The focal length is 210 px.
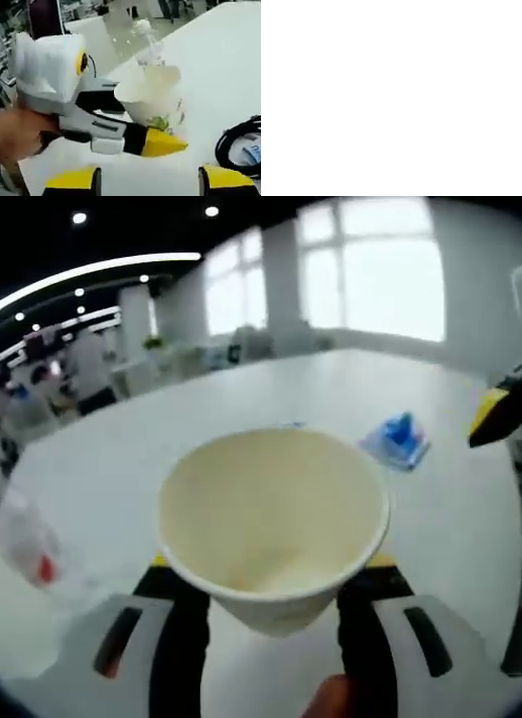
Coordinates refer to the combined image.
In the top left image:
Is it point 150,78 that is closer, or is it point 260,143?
point 150,78

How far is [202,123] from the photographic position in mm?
354

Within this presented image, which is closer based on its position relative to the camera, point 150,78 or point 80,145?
point 150,78

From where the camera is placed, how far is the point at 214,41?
618 millimetres

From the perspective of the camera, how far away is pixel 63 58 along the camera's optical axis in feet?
0.578

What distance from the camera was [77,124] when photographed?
19.8cm

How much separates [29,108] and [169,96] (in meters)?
0.141

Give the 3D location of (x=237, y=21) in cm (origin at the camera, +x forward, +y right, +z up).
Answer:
(70.1, 40.4, 28.5)

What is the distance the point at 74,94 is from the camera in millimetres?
200

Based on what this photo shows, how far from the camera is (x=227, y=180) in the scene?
10.3 centimetres

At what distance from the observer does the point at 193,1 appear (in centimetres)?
276.1

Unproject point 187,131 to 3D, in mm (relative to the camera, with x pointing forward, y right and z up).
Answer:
(351, 96, -58)

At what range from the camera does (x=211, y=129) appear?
334mm

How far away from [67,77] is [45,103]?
35 millimetres

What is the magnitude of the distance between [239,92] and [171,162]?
198 millimetres

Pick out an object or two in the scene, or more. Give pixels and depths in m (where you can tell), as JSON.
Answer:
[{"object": "black cable coil", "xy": [254, 139]}, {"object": "bottle", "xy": [146, 41], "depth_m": 0.392}]

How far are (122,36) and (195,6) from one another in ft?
4.707
